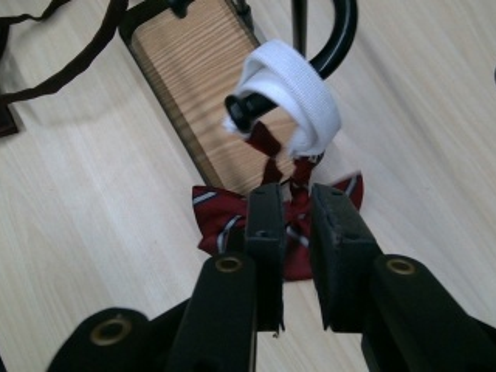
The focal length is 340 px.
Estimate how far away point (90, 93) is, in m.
0.312
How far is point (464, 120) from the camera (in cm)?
29.7
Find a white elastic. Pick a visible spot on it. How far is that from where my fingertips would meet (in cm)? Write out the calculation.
Where the fingertips would meet: pixel (288, 205), depth: about 11.2 cm
White elastic: pixel (279, 75), depth: about 10.6 cm
Forward = object depth - fingertip depth = 10.6 - 11.2 = -0.6 cm
Right of the fingertips: about -0.3 cm
Down from the fingertips: about -4.1 cm
Total distance = sqrt(forward^2 + right^2 + down^2) = sqrt((-0.6)^2 + (-0.3)^2 + (-4.1)^2) = 4.2 cm
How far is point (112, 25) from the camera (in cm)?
28.3
